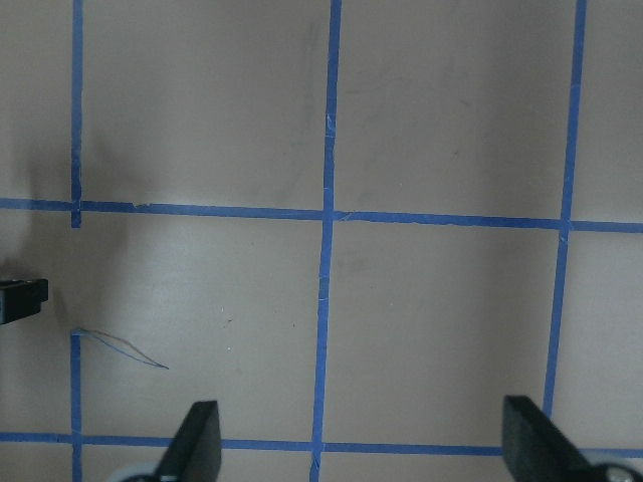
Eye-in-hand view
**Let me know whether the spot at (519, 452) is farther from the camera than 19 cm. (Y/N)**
N.

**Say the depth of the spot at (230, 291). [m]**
About 0.465 m.

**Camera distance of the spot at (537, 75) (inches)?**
Around 17.8 in.

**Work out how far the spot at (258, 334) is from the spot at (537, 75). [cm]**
37.6 cm or so.

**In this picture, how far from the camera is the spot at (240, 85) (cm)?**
Close to 44.6 cm.

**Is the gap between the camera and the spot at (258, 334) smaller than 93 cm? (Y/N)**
Y.

